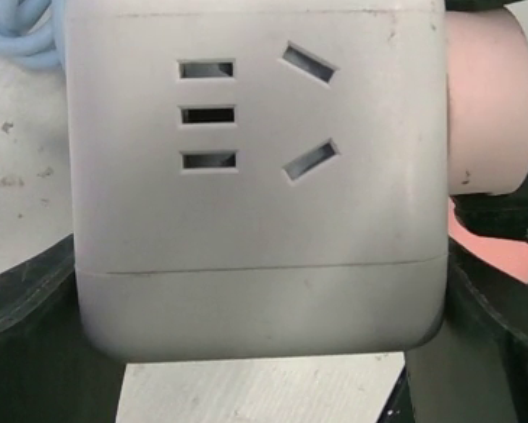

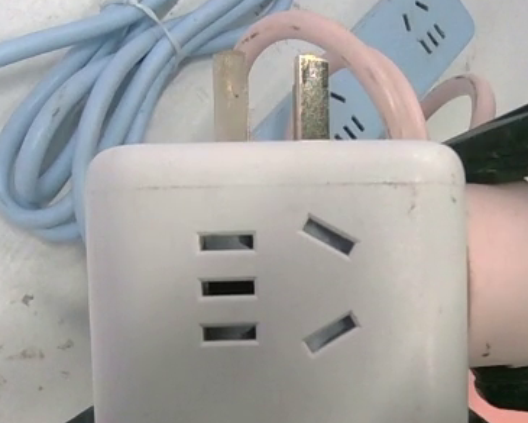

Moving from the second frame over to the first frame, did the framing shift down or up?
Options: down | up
down

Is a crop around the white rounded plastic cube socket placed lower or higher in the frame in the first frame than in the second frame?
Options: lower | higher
higher

